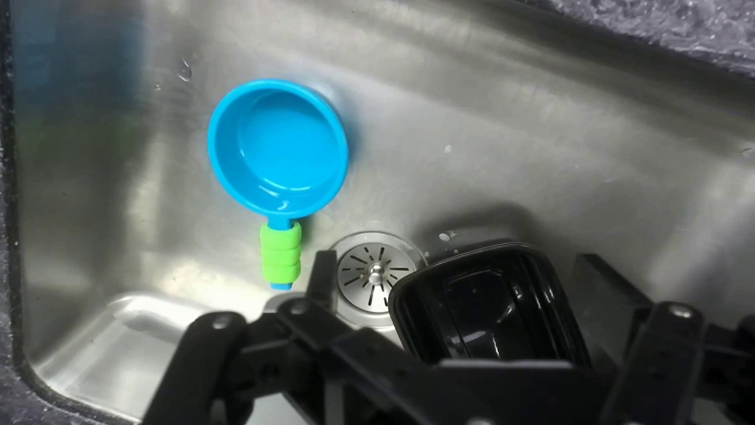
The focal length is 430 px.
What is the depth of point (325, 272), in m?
0.138
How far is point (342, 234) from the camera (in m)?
0.435
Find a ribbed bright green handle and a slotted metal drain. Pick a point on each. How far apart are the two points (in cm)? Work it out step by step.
Ribbed bright green handle: at (281, 253), depth ~ 40.0 cm
Slotted metal drain: at (357, 263), depth ~ 44.9 cm
Offset in the image plane ~ 7.0 cm
Depth offset = 44.9 - 40.0 = 4.9 cm
Straight-line distance = sqrt(offset in the image plane**2 + depth offset**2) = sqrt(7.0**2 + 4.9**2) = 8.5 cm
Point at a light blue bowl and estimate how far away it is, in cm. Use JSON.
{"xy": [286, 139], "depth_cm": 38.9}
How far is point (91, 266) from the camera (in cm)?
43.2
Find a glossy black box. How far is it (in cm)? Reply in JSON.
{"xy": [496, 301], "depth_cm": 42.7}
